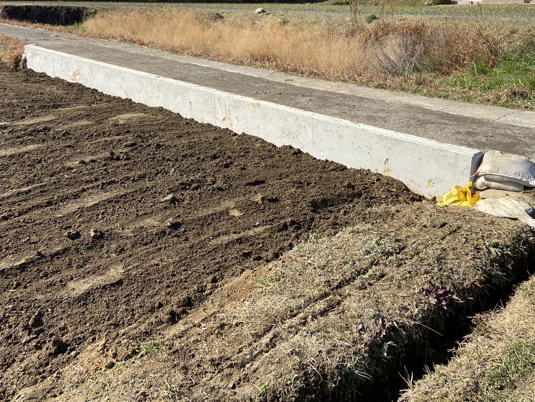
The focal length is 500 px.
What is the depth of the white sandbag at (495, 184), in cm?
375.6
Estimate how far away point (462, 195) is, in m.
3.805
